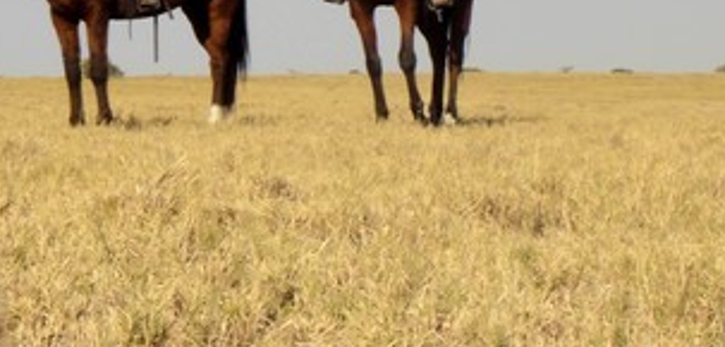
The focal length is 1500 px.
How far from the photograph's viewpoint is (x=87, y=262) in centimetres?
795

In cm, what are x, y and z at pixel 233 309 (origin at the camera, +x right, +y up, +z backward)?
(-58, -62, -683)

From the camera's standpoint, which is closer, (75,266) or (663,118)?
(75,266)

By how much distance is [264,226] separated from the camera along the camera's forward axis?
9.41 metres

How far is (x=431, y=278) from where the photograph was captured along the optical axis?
763 cm

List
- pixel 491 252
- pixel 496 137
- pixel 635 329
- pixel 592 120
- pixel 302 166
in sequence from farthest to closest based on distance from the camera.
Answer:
pixel 592 120, pixel 496 137, pixel 302 166, pixel 491 252, pixel 635 329

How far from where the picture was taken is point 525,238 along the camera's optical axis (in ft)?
30.6

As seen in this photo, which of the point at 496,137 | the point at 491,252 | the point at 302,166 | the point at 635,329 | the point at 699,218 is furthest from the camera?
the point at 496,137

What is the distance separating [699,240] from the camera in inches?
363

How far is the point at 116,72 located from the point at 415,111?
130 feet

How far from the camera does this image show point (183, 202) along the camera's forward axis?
32.7ft

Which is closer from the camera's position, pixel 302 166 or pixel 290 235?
pixel 290 235

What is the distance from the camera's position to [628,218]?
10321 millimetres

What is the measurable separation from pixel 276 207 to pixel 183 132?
777cm

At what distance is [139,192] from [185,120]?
12.1m

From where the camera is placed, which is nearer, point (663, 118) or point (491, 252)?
point (491, 252)

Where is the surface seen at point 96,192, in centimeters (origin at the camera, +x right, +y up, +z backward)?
(-182, -13, -1036)

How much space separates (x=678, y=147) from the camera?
16.5m

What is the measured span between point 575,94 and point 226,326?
39318 mm

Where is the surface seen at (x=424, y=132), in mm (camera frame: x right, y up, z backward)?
(768, 502, -18478)

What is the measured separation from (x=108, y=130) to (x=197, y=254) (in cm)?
1013

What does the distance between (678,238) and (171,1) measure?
12.8m

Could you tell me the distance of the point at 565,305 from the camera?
711 cm
